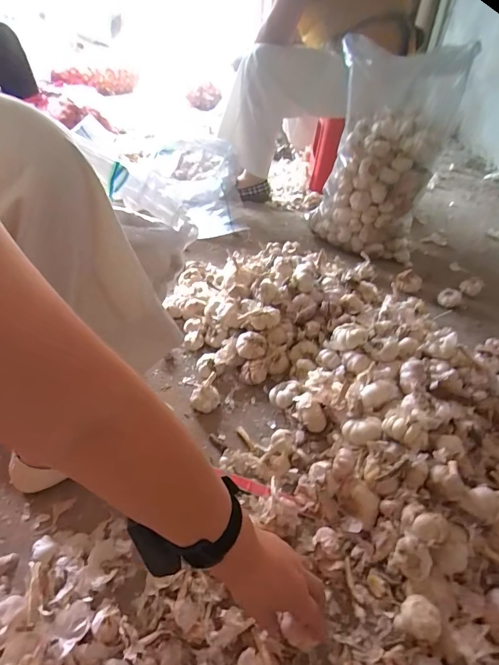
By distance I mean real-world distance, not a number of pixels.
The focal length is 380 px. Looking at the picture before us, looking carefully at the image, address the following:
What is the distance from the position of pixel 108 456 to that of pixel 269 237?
41.69 inches

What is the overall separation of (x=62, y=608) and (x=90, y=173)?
1.565 feet

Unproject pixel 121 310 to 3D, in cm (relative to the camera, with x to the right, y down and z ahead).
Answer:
(-14.3, -2.4, 42.0)

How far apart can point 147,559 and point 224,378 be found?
416 mm

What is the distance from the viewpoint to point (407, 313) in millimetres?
796

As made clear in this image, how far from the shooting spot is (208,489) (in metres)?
0.292

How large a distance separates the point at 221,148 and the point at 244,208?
0.696 ft

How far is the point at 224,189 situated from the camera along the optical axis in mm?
1373

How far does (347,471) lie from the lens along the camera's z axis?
539 millimetres

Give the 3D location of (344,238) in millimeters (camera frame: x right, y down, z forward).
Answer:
(286, -282, 1130)

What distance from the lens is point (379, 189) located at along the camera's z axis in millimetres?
1013

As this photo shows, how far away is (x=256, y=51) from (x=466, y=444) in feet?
3.940

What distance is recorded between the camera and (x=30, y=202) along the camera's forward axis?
0.304 metres

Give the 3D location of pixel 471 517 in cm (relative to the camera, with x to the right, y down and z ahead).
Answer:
(28.1, 23.4, 47.7)

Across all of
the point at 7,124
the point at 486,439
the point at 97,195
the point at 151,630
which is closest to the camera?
the point at 7,124

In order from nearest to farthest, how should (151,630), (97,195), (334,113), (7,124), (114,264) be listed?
(7,124) → (97,195) → (114,264) → (151,630) → (334,113)

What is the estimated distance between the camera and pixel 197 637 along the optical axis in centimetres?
42.6

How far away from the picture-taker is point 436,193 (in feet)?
5.270

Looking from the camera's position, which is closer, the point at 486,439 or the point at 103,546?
the point at 103,546

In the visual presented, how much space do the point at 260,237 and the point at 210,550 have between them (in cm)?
103.7

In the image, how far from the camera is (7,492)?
553mm

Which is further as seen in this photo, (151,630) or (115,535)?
(115,535)

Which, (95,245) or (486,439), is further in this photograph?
(486,439)
